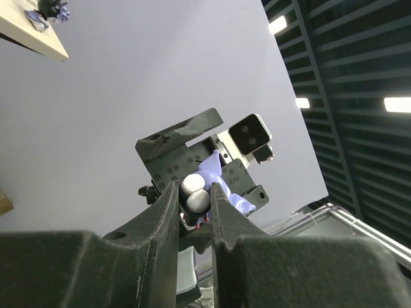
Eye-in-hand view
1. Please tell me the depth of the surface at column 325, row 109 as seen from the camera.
Roughly 3.740 m.
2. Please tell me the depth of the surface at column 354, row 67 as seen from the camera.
Roughly 3.045 m.
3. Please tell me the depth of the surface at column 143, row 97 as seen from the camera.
Roughly 0.739 m.
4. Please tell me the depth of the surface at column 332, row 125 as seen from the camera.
Roughly 3.780 m.
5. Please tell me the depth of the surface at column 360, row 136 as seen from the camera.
Roughly 3.482 m.
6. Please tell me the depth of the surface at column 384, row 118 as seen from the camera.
Roughly 3.006 m.
